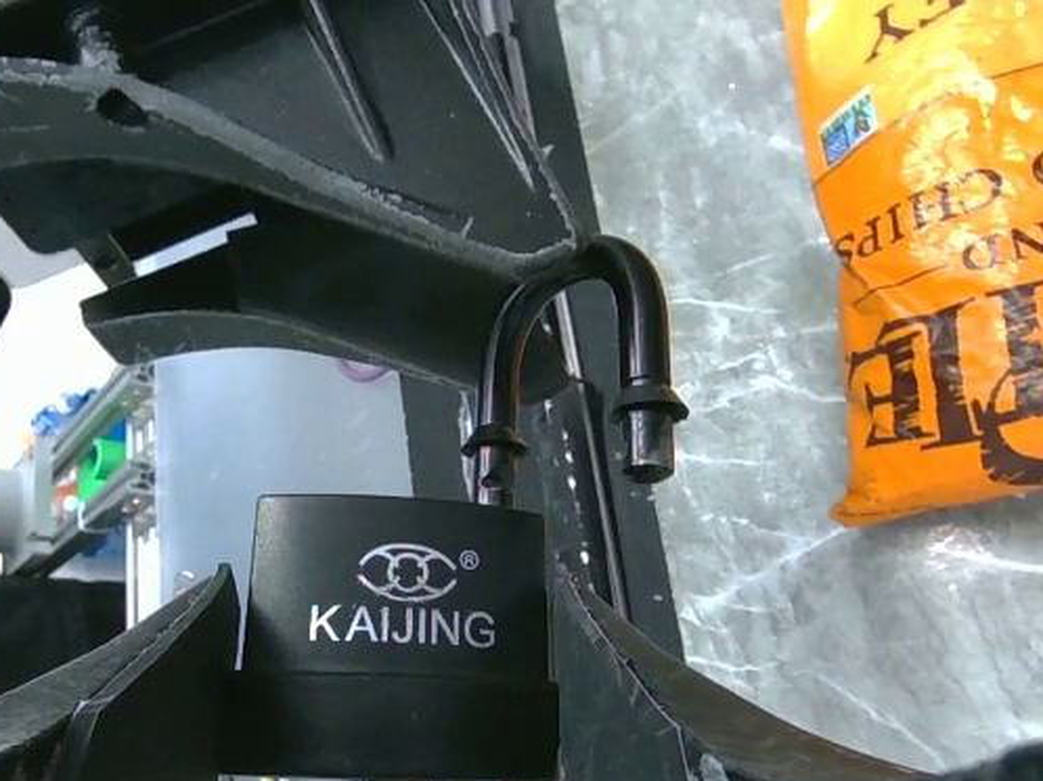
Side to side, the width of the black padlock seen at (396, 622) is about 0.050m.
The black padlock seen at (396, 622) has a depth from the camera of 0.135m.
